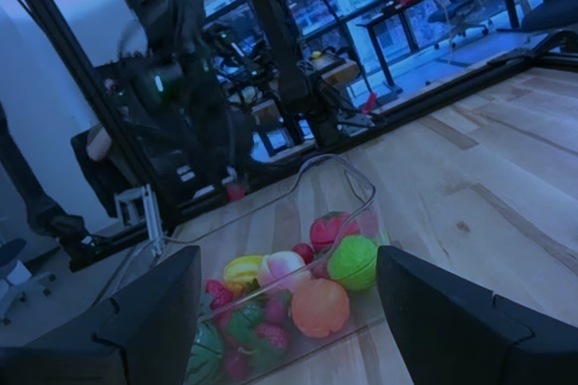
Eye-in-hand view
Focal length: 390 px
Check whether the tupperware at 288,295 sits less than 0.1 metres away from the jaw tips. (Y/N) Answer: N
